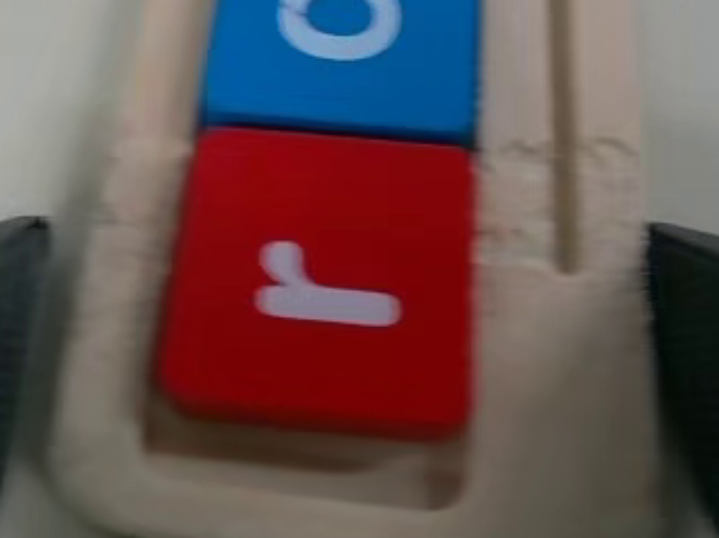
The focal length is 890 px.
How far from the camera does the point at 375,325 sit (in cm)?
8.7

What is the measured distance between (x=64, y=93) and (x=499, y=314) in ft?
0.22

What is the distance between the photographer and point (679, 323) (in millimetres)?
93

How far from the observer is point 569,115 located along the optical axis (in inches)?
4.42

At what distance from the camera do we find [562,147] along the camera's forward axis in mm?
110

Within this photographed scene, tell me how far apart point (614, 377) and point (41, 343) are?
0.06 metres

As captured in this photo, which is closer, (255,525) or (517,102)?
(255,525)

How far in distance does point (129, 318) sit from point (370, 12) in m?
0.04

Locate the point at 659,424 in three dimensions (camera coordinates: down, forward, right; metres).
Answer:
(0.016, 0.096, 0.031)

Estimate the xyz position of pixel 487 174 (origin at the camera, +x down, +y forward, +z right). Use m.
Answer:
(-0.011, 0.103, 0.015)

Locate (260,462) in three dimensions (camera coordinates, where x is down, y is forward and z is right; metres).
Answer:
(0.019, 0.089, -0.010)

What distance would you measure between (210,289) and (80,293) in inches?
0.81

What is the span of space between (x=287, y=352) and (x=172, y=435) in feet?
0.06

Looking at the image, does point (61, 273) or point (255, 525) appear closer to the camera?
point (255, 525)

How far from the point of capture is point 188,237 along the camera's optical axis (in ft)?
0.29

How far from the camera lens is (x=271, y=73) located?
9.7 centimetres

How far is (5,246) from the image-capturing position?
0.269 ft

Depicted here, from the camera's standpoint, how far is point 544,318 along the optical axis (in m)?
0.09

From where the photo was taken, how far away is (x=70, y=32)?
0.12m

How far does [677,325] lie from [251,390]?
0.143ft
